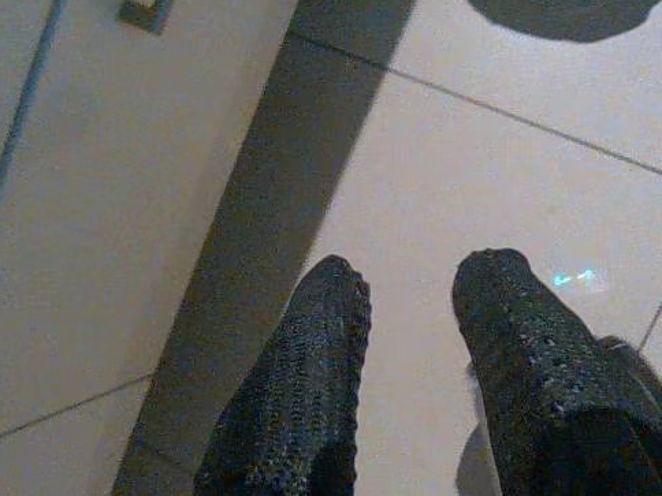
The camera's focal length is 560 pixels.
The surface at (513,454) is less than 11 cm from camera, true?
yep
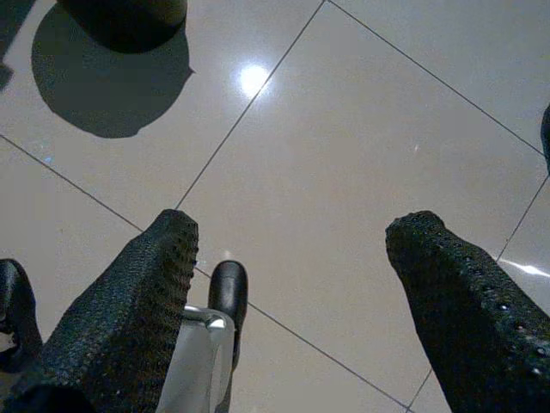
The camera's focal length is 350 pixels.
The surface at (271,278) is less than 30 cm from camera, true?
nope
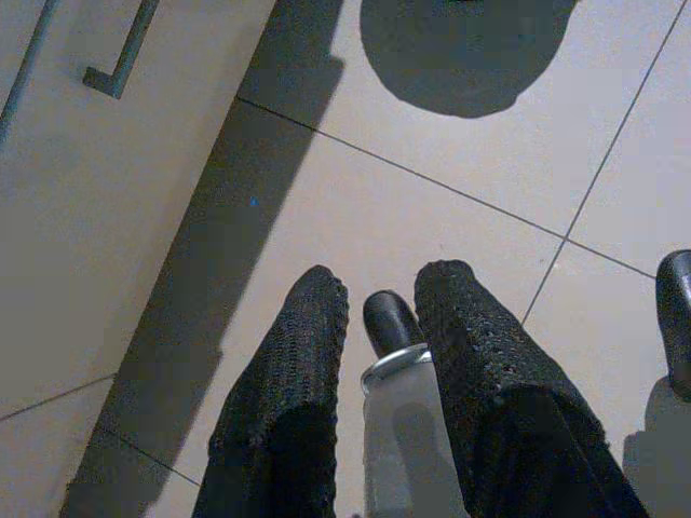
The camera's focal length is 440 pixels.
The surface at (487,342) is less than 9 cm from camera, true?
yep
